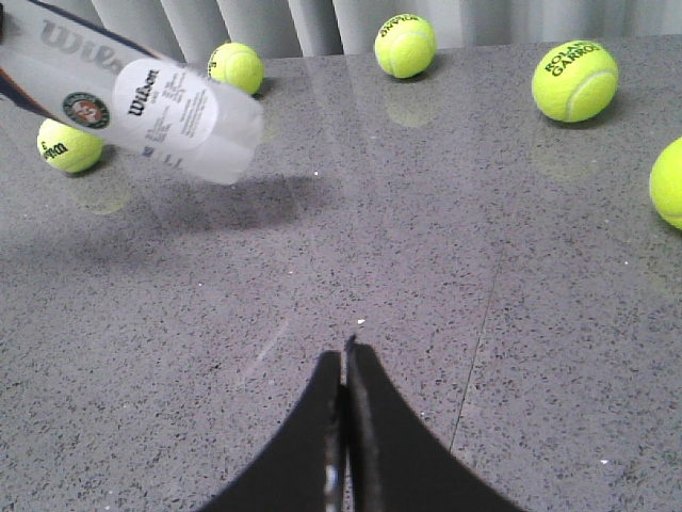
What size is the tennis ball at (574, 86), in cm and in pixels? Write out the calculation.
Real span ≈ 6.7 cm
Endpoints: (574, 41), (574, 121)
Span in pixels = 121 - 41 = 80 px
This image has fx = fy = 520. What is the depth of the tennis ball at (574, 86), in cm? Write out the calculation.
Distance = focal length · real span / span in pixels = 520 · 6.7 / 80 = 43.5 cm
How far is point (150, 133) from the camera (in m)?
0.373
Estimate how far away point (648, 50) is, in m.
0.545
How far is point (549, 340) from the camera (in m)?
0.316
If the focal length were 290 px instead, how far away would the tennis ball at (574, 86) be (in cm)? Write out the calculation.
Distance = focal length · real span / span in pixels = 290 · 6.7 / 80 = 24.3 cm
